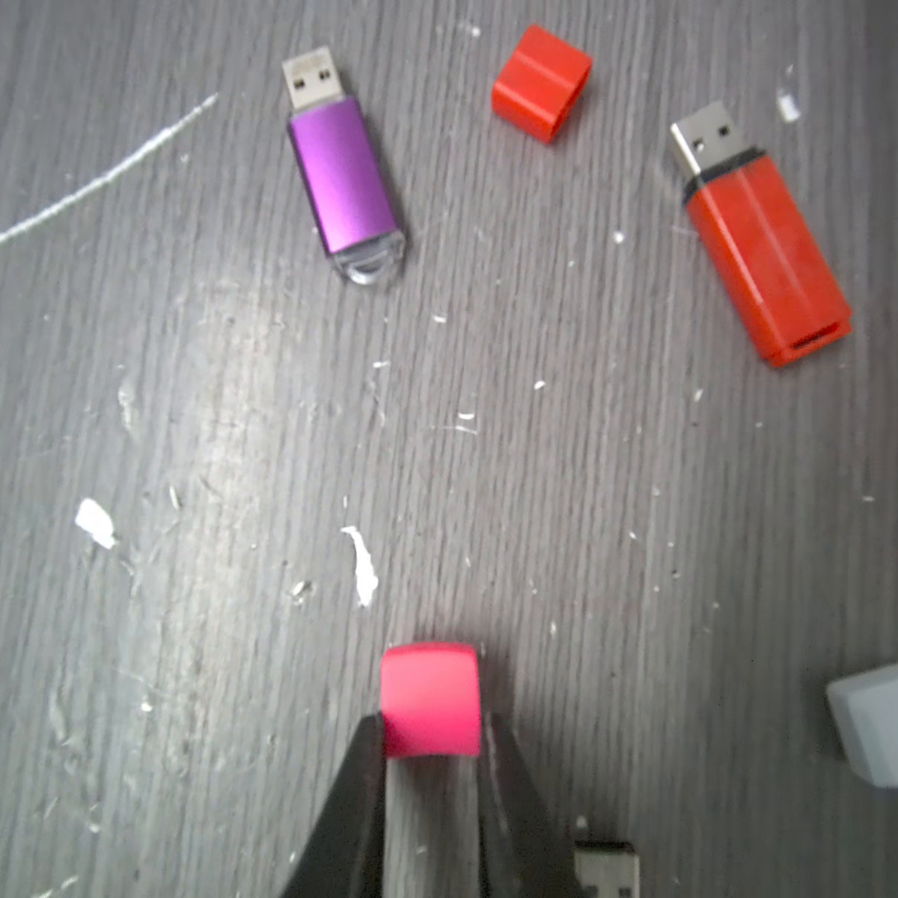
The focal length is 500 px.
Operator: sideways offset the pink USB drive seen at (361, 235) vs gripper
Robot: 0.017 meters to the left
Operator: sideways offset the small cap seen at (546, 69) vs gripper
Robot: 0.022 meters to the right
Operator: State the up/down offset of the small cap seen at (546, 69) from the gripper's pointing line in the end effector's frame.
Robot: 0.108 meters up
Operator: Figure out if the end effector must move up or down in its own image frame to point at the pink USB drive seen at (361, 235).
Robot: up
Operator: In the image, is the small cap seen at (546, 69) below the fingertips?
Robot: no
